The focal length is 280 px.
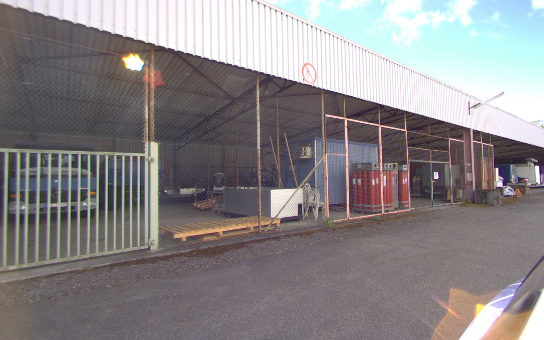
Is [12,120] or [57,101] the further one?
[12,120]

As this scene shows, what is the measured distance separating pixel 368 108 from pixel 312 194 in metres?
8.77

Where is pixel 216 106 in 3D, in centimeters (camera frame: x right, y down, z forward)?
(-263, -295, 1423)

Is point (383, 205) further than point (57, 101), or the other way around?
point (57, 101)

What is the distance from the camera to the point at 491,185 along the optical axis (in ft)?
54.3

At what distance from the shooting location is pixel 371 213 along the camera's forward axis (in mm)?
10509

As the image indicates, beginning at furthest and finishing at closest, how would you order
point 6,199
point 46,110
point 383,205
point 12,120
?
point 12,120 > point 46,110 > point 383,205 > point 6,199

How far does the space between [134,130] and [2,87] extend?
288 inches

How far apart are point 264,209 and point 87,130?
14001mm

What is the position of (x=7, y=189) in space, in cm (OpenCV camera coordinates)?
(-393, 34, 424)

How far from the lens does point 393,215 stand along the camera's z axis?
9770 mm

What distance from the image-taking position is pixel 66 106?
12890mm

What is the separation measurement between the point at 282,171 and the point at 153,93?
760 cm

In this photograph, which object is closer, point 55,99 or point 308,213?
point 308,213

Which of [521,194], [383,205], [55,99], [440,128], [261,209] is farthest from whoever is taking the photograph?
[440,128]

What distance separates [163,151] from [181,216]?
1068cm

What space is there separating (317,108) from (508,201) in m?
11.0

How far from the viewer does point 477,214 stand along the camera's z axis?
1047 centimetres

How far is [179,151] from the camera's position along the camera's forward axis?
65.2 ft

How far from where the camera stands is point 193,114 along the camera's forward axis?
1525 centimetres

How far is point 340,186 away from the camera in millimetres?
11611

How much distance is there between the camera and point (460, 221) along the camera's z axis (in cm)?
890

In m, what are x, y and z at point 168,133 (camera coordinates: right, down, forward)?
(-6.69, -2.13, 18.86)
